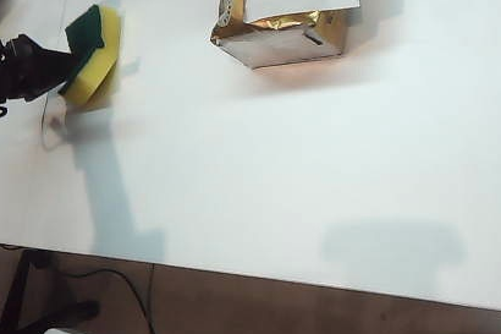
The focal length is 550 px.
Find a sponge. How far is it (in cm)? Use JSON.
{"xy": [93, 33], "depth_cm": 62.3}
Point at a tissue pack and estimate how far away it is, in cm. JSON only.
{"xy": [295, 37], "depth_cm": 41.2}
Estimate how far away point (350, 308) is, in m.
1.295
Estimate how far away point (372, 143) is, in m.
0.398
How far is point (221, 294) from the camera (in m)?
1.559
